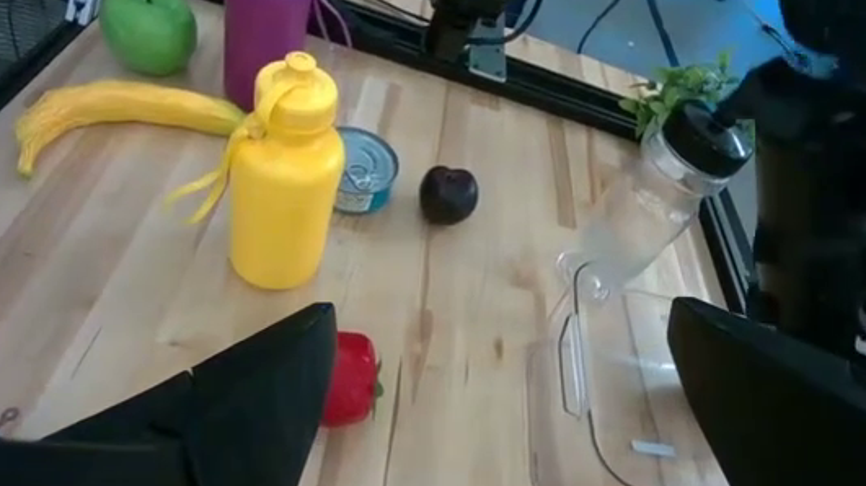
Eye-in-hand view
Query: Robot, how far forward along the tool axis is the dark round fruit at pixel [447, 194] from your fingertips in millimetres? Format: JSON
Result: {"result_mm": 381}
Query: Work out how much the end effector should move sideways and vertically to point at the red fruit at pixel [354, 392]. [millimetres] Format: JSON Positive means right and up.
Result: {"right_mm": -82, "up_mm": -155}
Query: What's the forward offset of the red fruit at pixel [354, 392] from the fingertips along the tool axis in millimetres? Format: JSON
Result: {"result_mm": 188}
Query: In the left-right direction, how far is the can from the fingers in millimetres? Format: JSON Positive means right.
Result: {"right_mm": -100}
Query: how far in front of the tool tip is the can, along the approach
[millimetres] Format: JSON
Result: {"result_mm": 401}
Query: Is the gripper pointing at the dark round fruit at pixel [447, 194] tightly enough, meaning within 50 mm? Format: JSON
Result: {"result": false}
